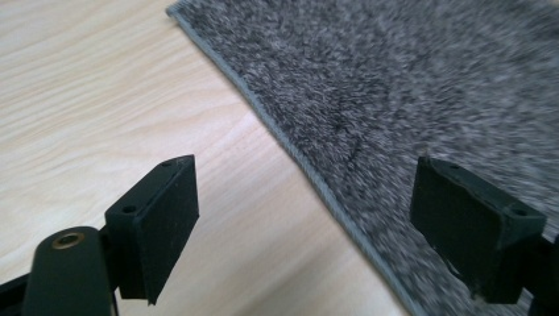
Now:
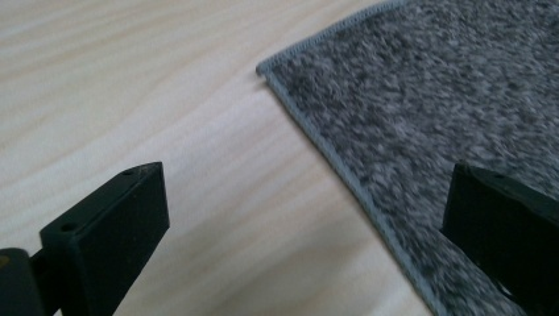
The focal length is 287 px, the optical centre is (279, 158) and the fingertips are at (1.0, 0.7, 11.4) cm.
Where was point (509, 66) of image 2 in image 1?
[369, 3]
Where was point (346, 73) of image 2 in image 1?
[236, 12]
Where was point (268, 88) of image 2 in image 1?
[176, 25]
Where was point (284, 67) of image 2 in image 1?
[187, 9]
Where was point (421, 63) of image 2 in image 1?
[296, 4]
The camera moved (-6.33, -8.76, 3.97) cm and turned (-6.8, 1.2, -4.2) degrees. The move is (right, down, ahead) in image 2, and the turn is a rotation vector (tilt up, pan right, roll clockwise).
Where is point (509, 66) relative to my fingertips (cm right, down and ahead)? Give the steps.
Same point in image 1: (369, 3)
Lens distortion: small
With the camera's turn undone = (369, 3) rotated by (6.8, -1.2, 4.2) degrees = (382, -35)
Parallax in x = 382 − 509 = -127 px
Pixels from centre = 382 − 279 = 103 px
Depth = (focal length × move right − pixels from centre × move ahead) ÷ parallax = (287 × (-6.33) − 103 × 3.97) ÷ (-127) = (-1816.71 − 408.91) ÷ (-127) = -2225.62 ÷ (-127) = 17.5 cm
Right of the camera ≈ 14.2 cm
Down from the camera ≈ -5.7 cm
From the fingertips = (right, down, depth) − fingertips = (14.2, -5.7, 17.5) − (1.0, 0.7, 11.4) = (13.2, -6.4, 6.1) cm
If I closed now, would that point be between the fingertips? no
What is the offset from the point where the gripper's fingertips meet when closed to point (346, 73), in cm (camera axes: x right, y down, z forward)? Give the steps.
Same point in image 1: (236, 12)
Lens distortion: small
With the camera's turn undone = (236, 12) rotated by (6.8, -1.2, 4.2) degrees = (239, -38)
Parallax in y = -38 − 73 = -111 px
Pixels from centre = -38 − 158 = -196 px
Depth = (focal length × move down − pixels from centre × move ahead) ÷ parallax = (287 × (-8.76) − (-196) × 3.97) ÷ (-111) = (-2514.12 − (-778.12)) ÷ (-111) = -1736 ÷ (-111) = 15.6 cm
Right of the camera = (x − centre x) × depth ÷ focal length = (346 − 279) × 15.6 ÷ 287 = 3.6 cm
Down from the camera = (y − centre y) × depth ÷ focal length = (73 − 158) × 15.6 ÷ 287 = -4.6 cm
From the fingertips = (right, down, depth) − fingertips = (3.6, -4.6, 15.6) − (1.0, 0.7, 11.4) = (2.6, -5.3, 4.2) cm
If I closed now, would that point be between the fingertips? no
